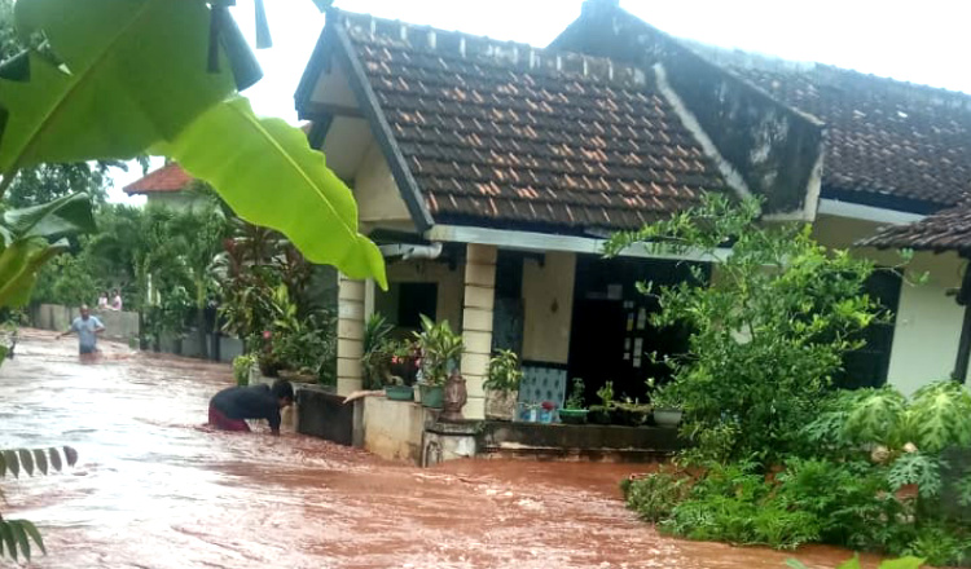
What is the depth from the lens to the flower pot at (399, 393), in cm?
1039.1
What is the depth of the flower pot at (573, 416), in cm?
1006.2
